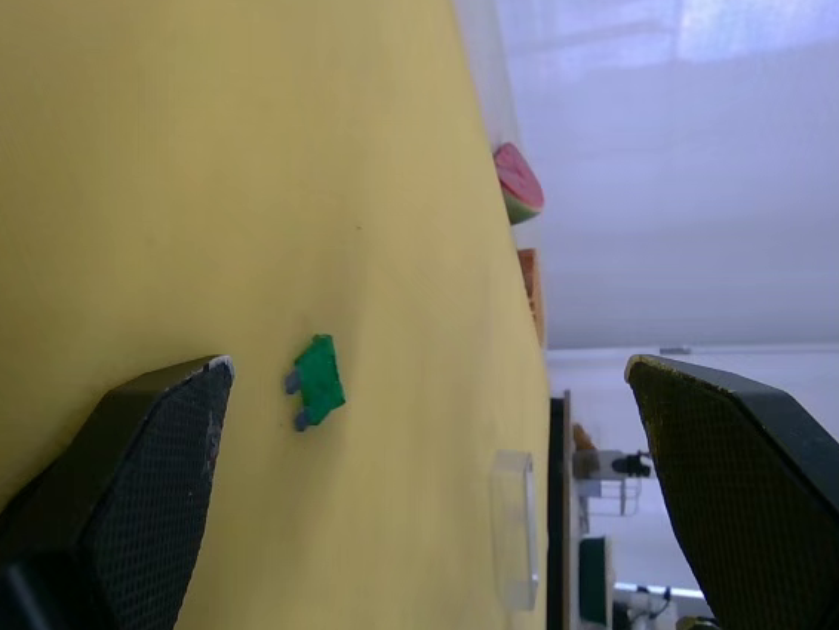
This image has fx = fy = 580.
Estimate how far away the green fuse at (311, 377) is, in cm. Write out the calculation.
Actual size ≈ 1.8 cm
Edge pixels: (305, 349), (321, 422)
Apparent size = √((321 − 305)² + (422 − 349)²) = 75 px
Depth = focal length × actual size ÷ apparent size = 580 × 1.8 ÷ 75 = 13.9 cm
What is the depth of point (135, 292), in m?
0.086
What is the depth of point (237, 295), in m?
0.110
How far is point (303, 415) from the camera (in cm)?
13.0
